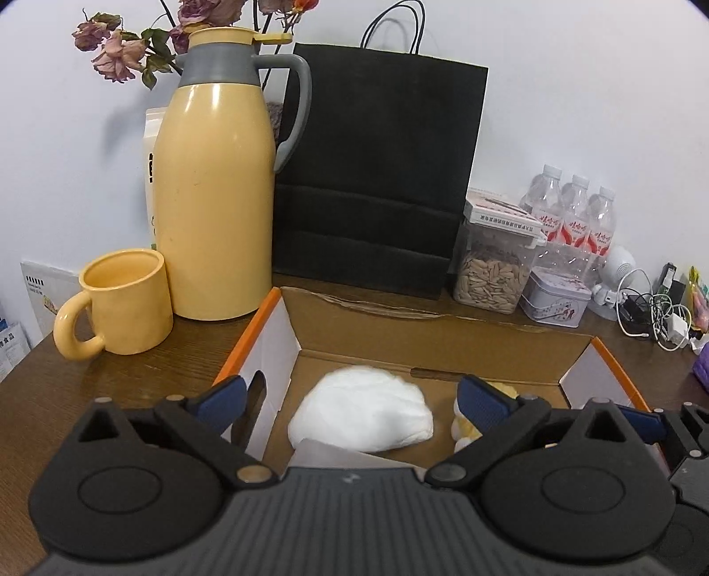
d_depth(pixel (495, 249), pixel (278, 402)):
16.2 cm.
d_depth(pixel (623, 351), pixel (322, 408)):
15.5 cm.
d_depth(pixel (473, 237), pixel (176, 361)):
13.3 cm.
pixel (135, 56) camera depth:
25.6 cm.
